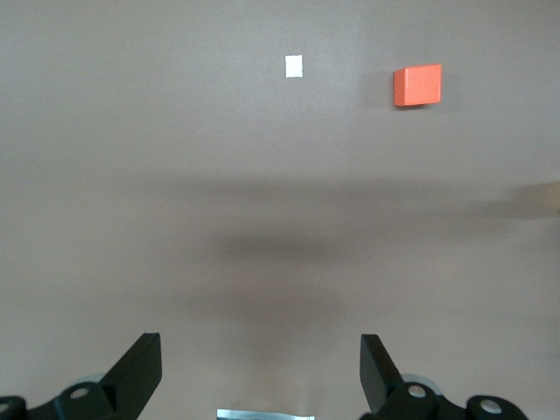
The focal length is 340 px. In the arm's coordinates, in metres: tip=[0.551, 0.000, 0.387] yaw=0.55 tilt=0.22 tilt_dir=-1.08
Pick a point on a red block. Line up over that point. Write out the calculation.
Red block: at (416, 83)
Going straight down, the gripper lands at: (278, 179)
Error right in the picture ≈ 0.190 m
Error up in the picture ≈ 0.138 m
Picture right, in the arm's axes = (cos(yaw), sin(yaw)) = (cos(0.55), sin(0.55)) = (0.853, 0.523)
Picture up, in the arm's axes = (-sin(yaw), cos(yaw)) = (-0.523, 0.853)
Move = error right × picture right + error up × picture up = 0.190 × (0.853, 0.523) + 0.138 × (-0.523, 0.853) = (0.090, 0.217) m
Goal = tip + move = (0.551, 0.000) + (0.090, 0.217) = (0.641, 0.217) m
Length of the move = √(0.090² + 0.217²) = 0.235 m
Lined up before the move (within 0.02 m)? 0.235 ≥ 0.02, so no
